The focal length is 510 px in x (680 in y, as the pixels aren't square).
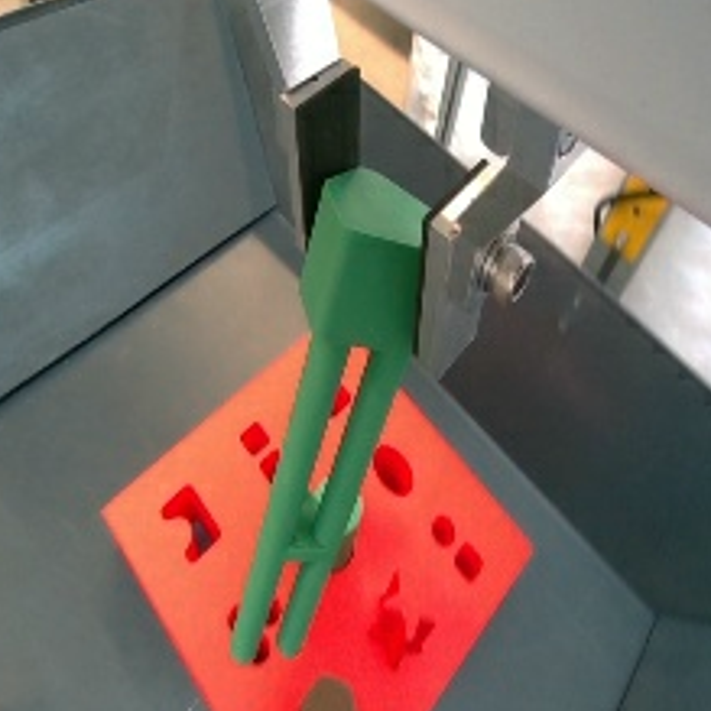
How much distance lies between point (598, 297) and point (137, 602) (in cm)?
39.7

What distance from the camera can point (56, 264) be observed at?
462mm

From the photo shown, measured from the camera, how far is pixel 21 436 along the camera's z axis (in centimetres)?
42.9

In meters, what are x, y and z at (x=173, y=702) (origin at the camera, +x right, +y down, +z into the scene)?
(-0.130, 0.186, 0.352)

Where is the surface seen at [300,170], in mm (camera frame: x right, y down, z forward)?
(-15, -39, 143)

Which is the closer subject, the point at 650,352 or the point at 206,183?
the point at 650,352

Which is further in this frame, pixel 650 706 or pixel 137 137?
pixel 137 137

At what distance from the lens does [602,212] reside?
1.419 ft

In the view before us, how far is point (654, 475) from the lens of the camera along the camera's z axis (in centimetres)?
39.9

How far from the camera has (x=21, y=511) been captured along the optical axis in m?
0.400

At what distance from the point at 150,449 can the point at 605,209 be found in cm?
42.0

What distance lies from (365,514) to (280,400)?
0.100 meters

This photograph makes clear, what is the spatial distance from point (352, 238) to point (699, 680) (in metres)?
0.410

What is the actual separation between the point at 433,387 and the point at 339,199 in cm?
38.3

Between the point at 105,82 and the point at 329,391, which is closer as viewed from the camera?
the point at 329,391

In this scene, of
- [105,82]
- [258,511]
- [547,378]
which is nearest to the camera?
[258,511]

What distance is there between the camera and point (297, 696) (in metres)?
0.320

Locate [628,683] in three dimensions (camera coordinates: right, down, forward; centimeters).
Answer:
(22.2, 20.0, 40.1)

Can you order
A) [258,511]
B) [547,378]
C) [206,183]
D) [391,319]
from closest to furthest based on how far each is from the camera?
1. [391,319]
2. [258,511]
3. [547,378]
4. [206,183]

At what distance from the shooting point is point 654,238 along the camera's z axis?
41.1 cm

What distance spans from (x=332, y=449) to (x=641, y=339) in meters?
0.245

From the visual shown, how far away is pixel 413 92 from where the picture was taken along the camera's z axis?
0.487 metres

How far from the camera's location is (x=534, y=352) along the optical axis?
440 millimetres
